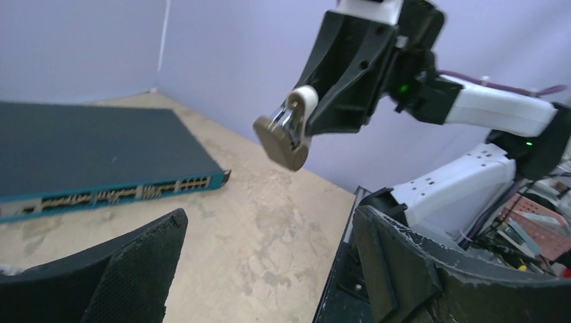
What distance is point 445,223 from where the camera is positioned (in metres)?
0.776

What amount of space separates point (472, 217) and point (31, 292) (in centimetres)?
87.2

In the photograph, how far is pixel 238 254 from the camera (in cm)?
48.4

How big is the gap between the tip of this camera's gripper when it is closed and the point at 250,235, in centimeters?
40.2

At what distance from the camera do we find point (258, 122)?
0.207m

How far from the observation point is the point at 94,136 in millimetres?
545

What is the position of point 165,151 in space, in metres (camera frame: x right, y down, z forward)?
(-0.252, -0.026, 0.583)

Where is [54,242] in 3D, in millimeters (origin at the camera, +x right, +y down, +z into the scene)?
(-320, 106, 388)

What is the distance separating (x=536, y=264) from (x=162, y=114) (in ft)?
3.447

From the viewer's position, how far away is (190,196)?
0.562 m

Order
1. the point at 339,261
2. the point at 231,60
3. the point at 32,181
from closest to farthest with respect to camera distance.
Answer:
the point at 32,181
the point at 339,261
the point at 231,60

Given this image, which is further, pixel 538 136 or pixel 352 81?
pixel 538 136

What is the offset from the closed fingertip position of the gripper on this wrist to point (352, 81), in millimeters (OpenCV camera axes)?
(61, -96, 98)

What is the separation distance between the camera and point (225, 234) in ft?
1.678

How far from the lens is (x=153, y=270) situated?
0.361 ft

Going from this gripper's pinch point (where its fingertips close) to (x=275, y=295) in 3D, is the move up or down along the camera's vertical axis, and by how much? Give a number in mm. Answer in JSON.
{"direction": "down", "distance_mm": 177}

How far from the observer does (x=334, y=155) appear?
821 mm

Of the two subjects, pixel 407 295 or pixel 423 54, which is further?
pixel 423 54

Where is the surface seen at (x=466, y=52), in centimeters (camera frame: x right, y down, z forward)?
(38.9, -24.5, 62.8)

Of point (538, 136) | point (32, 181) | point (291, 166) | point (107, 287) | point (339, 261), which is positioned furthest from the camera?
point (339, 261)

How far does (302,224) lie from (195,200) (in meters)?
0.225

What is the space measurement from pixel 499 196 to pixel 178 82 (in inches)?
37.44

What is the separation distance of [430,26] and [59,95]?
0.791 meters

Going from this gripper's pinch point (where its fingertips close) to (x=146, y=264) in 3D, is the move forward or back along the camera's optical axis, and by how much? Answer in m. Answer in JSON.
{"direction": "back", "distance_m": 0.044}

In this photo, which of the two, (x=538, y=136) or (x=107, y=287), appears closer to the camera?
(x=107, y=287)

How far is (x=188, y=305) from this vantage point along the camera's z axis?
0.382 meters

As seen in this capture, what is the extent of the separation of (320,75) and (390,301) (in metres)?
0.208
